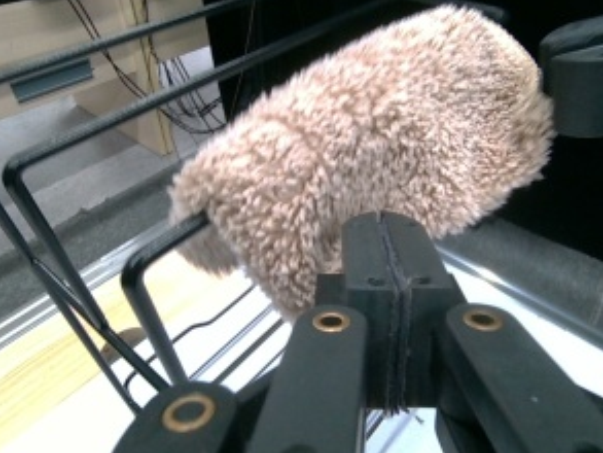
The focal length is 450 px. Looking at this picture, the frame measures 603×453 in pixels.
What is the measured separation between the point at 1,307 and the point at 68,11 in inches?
30.74

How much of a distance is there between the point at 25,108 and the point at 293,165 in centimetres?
139.4

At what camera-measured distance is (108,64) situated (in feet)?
4.420

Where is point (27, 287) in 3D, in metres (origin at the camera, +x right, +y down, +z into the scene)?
(-0.714, 0.159, 1.214)

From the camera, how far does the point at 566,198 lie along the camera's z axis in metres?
1.102

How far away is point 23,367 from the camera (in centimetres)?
38.8

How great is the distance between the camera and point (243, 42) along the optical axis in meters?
1.272

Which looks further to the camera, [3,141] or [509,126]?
[3,141]

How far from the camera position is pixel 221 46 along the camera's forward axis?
4.277 feet

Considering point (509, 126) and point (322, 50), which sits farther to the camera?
point (322, 50)

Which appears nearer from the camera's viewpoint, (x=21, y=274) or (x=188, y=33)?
(x=21, y=274)

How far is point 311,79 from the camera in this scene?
0.124 m

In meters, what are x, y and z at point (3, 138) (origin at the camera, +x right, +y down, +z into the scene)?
(-1.102, -0.325, 1.721)

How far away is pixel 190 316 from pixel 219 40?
1.091m

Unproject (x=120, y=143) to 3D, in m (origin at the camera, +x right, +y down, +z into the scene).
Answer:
(-0.672, -0.311, 1.710)

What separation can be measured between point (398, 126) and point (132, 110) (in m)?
0.077

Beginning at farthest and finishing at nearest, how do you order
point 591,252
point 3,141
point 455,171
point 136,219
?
1. point 3,141
2. point 136,219
3. point 591,252
4. point 455,171

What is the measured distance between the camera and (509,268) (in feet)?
3.944

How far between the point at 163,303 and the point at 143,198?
1127 mm

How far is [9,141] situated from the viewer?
67.49 inches

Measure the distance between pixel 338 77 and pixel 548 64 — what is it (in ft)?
0.217

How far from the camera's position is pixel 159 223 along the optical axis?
1.394 m

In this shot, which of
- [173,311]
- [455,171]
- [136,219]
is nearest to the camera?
[455,171]
